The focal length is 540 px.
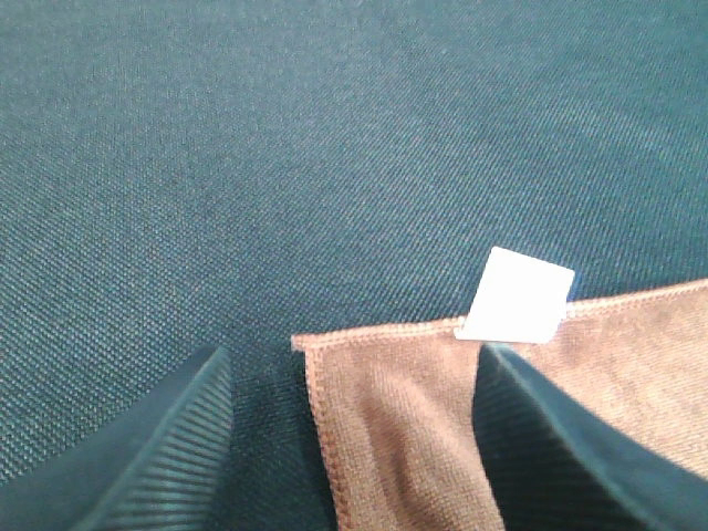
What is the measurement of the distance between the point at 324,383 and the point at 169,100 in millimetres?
125

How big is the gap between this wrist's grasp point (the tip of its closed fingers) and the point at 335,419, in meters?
0.028

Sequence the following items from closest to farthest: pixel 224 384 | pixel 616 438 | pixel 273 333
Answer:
pixel 616 438 → pixel 224 384 → pixel 273 333

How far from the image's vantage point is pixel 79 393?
14.6 cm

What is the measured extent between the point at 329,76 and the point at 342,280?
93mm

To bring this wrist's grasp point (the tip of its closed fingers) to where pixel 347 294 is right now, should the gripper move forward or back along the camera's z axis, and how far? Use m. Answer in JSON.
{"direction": "forward", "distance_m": 0.045}

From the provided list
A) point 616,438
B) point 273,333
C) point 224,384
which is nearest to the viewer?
point 616,438

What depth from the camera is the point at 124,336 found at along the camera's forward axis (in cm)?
15.5

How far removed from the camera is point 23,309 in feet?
0.521

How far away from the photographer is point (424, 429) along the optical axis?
0.456ft

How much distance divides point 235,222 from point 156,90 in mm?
70

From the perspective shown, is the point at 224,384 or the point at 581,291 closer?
the point at 224,384

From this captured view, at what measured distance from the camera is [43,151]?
0.191 m

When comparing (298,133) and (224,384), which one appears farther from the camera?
(298,133)

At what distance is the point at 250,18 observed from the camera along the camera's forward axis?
234 mm

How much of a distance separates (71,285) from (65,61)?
10.2cm

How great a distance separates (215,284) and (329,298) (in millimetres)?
35

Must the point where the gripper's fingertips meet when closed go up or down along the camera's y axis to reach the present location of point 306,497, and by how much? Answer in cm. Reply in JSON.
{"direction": "down", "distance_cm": 3.3}

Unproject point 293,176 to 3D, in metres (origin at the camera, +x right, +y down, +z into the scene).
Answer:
(-0.020, -0.023, 0.191)

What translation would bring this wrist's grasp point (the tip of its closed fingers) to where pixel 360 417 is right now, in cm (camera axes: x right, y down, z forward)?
(0.2, 1.5, 2.4)

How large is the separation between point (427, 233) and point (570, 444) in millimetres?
105

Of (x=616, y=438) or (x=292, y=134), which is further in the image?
(x=292, y=134)

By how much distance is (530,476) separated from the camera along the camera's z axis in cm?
9.2

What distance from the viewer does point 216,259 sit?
171mm

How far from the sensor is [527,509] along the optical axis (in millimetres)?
93

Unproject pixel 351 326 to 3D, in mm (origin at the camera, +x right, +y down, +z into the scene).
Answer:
(0, 25, 160)

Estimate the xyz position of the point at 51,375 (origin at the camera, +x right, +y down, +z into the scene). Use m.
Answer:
(-0.081, 0.036, 0.149)
